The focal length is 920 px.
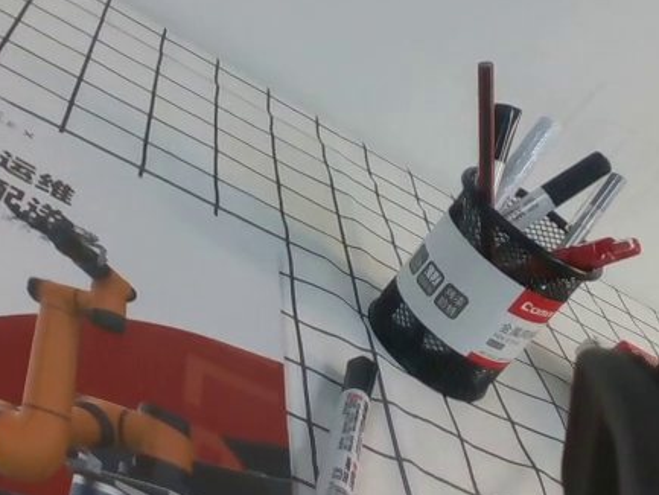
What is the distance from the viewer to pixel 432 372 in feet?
1.64

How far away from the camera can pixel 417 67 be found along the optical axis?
773 millimetres

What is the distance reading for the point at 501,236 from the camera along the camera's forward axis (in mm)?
466

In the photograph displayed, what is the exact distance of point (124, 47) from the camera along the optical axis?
2.125 ft

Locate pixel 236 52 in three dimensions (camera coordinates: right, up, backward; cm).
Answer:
(-7.7, 16.1, -75.5)

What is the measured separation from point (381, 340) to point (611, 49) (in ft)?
1.31

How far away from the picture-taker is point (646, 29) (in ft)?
2.53

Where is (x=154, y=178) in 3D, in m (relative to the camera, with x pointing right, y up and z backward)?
(-0.097, 0.038, -0.508)

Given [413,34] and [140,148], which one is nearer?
[140,148]

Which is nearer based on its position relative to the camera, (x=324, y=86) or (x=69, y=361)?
(x=69, y=361)

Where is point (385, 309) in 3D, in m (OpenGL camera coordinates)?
(0.031, -0.035, -0.512)

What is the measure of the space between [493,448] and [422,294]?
0.286ft

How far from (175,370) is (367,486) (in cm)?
9.6

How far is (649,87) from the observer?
0.80m

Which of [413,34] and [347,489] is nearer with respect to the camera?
[347,489]

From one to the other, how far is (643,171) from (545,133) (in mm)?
361

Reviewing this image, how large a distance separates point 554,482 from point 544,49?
404 millimetres

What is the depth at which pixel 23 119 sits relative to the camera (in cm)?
46.3

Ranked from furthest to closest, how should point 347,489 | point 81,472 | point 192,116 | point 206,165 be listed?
point 192,116 → point 206,165 → point 347,489 → point 81,472

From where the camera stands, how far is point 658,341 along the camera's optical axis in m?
0.83

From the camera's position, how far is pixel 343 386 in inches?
17.08

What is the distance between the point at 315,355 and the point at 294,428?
0.214ft

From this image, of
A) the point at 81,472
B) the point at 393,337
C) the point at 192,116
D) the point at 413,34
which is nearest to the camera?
the point at 81,472
